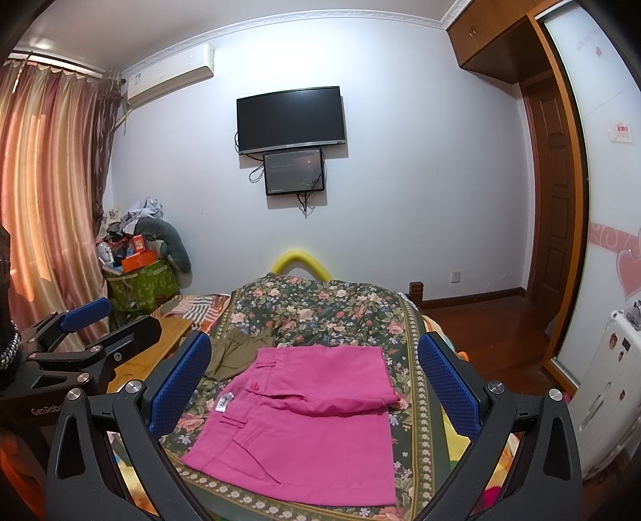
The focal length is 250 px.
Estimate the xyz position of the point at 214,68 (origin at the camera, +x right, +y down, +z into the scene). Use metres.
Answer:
(-0.795, -1.577, 1.389)

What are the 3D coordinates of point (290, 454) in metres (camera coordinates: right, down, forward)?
(-0.035, 0.290, 0.299)

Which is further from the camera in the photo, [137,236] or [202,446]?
[137,236]

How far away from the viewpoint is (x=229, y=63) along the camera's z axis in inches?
54.45

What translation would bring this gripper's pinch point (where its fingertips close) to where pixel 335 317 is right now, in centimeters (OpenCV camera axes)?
(7.2, 13.7, 69.9)

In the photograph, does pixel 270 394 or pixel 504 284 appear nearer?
pixel 270 394

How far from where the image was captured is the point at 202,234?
178.2 centimetres

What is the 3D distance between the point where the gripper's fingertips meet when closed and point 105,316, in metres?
0.205

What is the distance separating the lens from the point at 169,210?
1.734 metres

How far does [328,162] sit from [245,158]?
0.595 meters

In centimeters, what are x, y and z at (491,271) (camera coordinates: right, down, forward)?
(157.7, 5.3, 178.3)

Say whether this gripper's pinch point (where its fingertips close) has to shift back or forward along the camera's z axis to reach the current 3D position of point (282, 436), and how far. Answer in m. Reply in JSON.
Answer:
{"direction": "forward", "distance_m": 0.207}

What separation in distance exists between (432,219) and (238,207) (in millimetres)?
1442

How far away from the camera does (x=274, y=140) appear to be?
150.3 centimetres

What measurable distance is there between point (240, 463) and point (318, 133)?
1692 mm

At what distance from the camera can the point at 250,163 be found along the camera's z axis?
1629 millimetres

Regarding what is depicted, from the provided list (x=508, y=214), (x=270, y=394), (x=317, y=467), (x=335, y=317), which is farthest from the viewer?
(x=508, y=214)

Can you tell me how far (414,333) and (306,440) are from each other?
43.8 centimetres

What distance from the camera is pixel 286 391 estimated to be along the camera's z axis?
0.459 meters

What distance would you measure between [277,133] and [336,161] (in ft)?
1.476

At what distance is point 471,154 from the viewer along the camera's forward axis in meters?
1.517

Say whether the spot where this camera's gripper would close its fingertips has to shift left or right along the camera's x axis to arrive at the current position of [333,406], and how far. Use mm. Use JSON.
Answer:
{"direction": "right", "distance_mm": 36}

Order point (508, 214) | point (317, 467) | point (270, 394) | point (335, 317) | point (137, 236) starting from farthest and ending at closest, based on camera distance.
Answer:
point (508, 214)
point (137, 236)
point (335, 317)
point (270, 394)
point (317, 467)

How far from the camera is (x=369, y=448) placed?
1.043ft

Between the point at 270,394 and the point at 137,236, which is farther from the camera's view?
the point at 137,236

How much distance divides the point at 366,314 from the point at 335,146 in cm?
128.3

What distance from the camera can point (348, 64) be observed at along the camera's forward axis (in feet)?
4.489
